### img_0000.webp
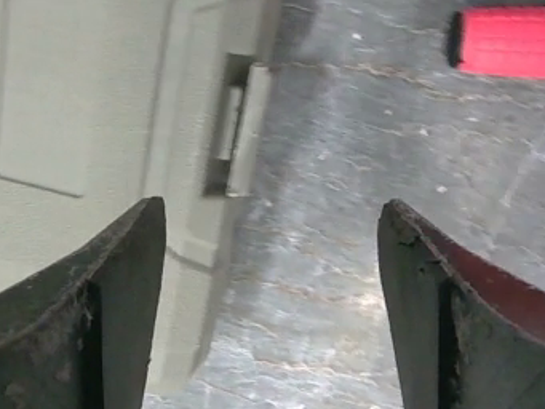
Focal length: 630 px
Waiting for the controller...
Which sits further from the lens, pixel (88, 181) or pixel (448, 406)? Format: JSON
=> {"answer": "pixel (88, 181)"}
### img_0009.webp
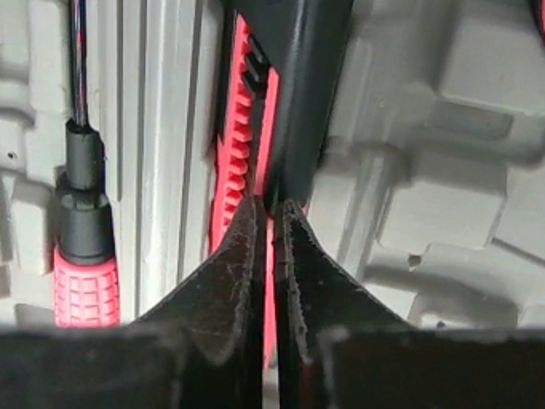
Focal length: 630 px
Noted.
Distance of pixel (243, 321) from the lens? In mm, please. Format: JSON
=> {"answer_mm": 81}
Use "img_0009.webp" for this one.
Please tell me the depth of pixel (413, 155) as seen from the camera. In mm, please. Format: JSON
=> {"answer_mm": 153}
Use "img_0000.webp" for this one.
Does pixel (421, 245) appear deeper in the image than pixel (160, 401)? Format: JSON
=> {"answer": false}
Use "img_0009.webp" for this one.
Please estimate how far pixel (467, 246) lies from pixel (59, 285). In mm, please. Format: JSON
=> {"answer_mm": 115}
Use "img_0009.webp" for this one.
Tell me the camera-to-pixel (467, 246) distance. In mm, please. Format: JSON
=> {"answer_mm": 157}
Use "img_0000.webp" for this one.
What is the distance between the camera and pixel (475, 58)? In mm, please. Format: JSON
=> {"answer_mm": 191}
